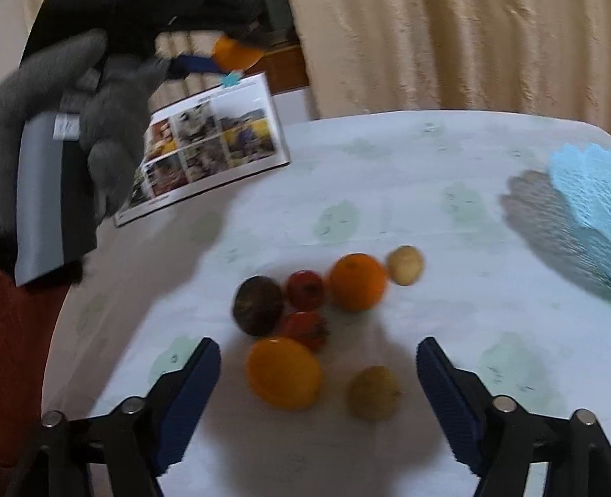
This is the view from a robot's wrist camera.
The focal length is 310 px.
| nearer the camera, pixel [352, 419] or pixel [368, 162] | pixel [352, 419] |
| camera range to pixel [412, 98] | 56.6 cm |
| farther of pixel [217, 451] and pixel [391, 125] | pixel [391, 125] |
